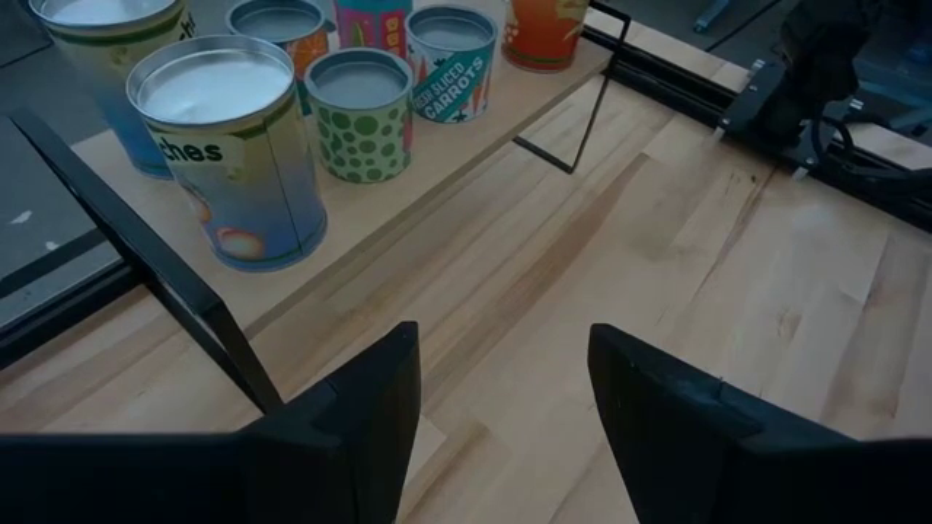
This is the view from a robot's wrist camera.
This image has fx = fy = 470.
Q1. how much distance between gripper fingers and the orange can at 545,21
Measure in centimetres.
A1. 33.1 cm

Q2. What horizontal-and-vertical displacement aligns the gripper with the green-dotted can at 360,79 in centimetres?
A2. left by 7.6 cm, then up by 6.5 cm

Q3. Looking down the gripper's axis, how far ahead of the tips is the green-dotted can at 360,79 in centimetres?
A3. 20.8 cm

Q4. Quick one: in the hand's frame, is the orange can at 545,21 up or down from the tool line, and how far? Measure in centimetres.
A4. up by 11.0 cm

